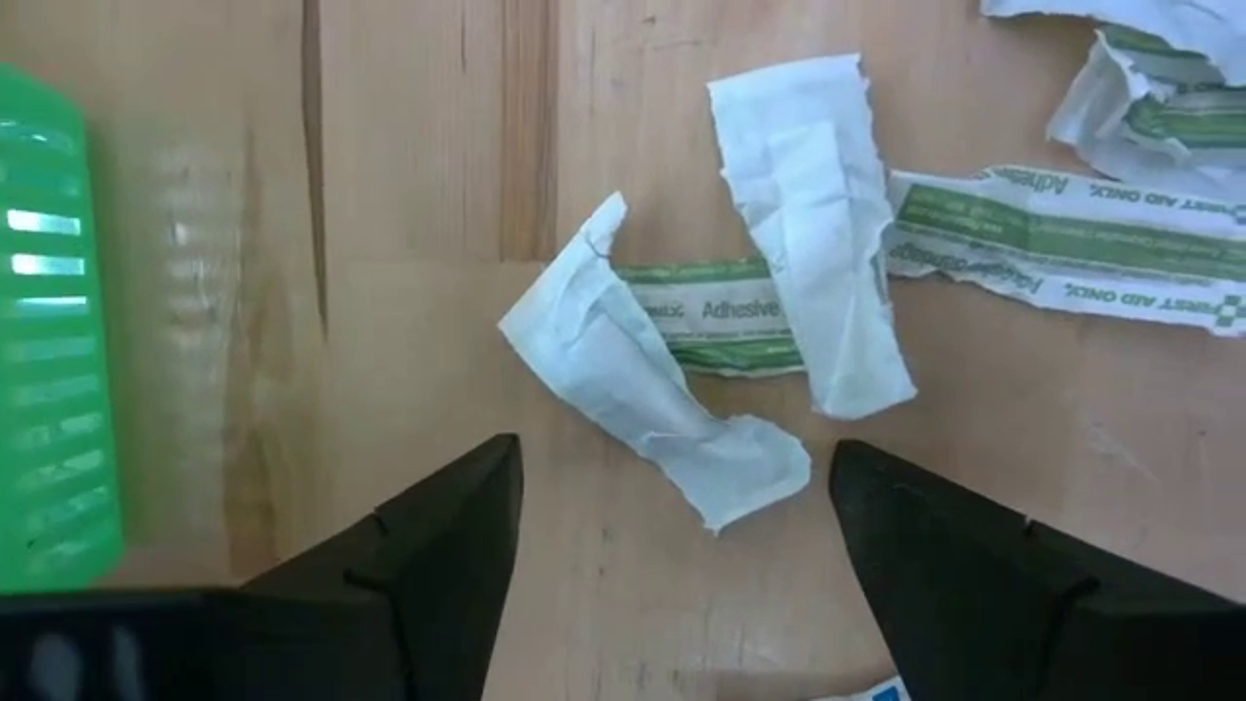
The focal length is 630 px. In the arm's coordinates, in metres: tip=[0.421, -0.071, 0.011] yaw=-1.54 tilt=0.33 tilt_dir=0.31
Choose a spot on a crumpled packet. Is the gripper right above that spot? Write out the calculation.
Crumpled packet: at (682, 351)
Spot straight below the gripper: (686, 465)
Offset right in the image ≈ 0.000 m
Offset up in the image ≈ 0.020 m
Image right, in the arm's axes = (cos(yaw), sin(yaw)) = (cos(-1.54), sin(-1.54)) = (0.031, -1.000)
Image up, in the arm's axes = (-sin(yaw), cos(yaw)) = (1.000, 0.031)
Move = offset right × image right + offset up × image up = 0.000 × (0.031, -1.000) + 0.020 × (1.000, 0.031) = (0.020, 0.001) m
Goal = tip + move = (0.421, -0.071) + (0.020, 0.001) = (0.441, -0.070) m
Distance to move = √(0.020² + 0.001²) = 0.02002 m
Lined up (within 0.02 m)? 0.02002 ≥ 0.02, so no
